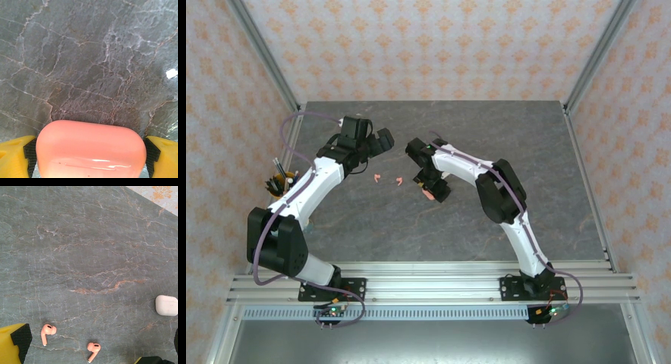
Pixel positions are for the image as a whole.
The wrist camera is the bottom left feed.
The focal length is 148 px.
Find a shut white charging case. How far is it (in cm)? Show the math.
Position in the image: (167, 305)
Edge pixels: (167, 295), (167, 315)
Apparent size = 315 − 295 = 20 px
True size ≈ 4.4 cm
Depth = focal length × true size / apparent size = 148 × 4.4 / 20 = 32.6 cm
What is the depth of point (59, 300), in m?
0.260
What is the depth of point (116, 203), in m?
0.368
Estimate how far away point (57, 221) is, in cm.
29.6
